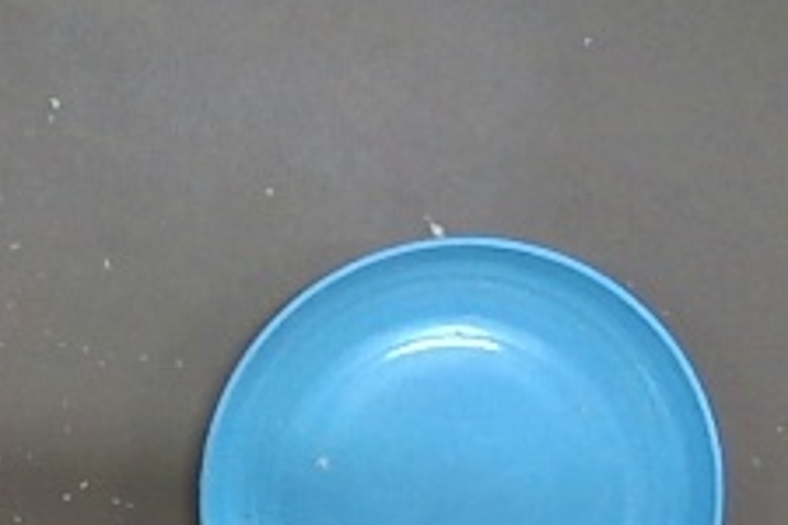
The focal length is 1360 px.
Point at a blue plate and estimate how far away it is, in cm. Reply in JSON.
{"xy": [464, 481], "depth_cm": 53.2}
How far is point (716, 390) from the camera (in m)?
0.54
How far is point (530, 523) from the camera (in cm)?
53.3
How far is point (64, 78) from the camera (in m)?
0.52
